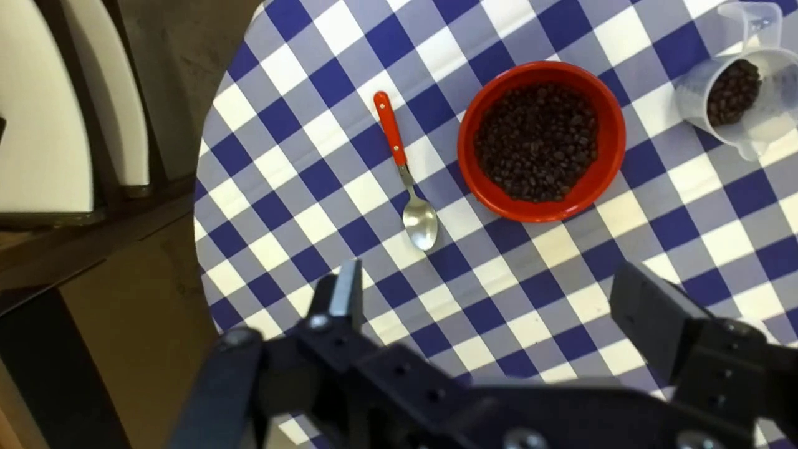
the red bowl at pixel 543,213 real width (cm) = 16.2
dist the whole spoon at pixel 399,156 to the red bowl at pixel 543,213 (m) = 0.175
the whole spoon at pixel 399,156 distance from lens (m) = 0.536
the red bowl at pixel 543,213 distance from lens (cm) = 48.5
